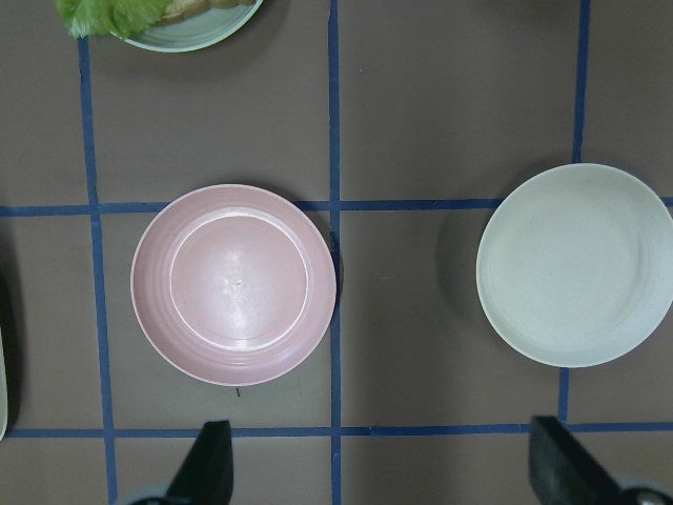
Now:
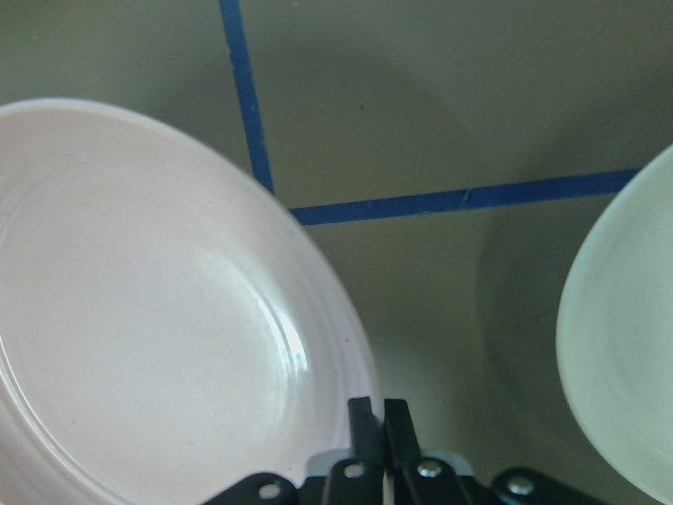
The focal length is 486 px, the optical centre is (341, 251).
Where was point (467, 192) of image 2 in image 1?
[449, 202]
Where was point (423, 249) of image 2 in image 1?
[425, 229]
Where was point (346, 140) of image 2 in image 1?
[395, 171]
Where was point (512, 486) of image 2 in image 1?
on the gripper
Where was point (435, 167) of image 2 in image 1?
[436, 189]
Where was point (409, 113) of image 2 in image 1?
[427, 163]
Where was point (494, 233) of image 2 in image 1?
[459, 223]
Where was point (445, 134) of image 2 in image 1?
[442, 174]
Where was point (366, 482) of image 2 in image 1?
on the gripper
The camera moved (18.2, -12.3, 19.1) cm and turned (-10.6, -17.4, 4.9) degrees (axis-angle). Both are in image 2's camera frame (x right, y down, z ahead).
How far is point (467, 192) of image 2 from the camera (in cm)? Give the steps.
Same point in image 1: (449, 202)
Lens distortion: small
Without the rotation = (449, 202) rotated by (10.6, 17.4, -4.9) degrees = (620, 77)
Disparity in x = 620 - 467 = 153 px
Pixels from centre = 620 - 341 = 279 px
Depth = (focal length * move right - pixels from centre * move ahead) / disparity = (486 * 18.2 - 279 * 19.1) / 153 = (8845.2 - 5328.9) / 153 = 3516.3 / 153 = 23.0 cm
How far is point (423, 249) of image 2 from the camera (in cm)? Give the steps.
Same point in image 1: (425, 229)
Lens distortion: small
Without the rotation = (425, 229) rotated by (10.6, 17.4, -4.9) degrees = (589, 114)
Disparity in x = 589 - 423 = 166 px
Pixels from centre = 589 - 341 = 248 px
Depth = (focal length * move right - pixels from centre * move ahead) / disparity = (486 * 18.2 - 248 * 19.1) / 166 = (8845.2 - 4736.8) / 166 = 4108.4 / 166 = 24.7 cm
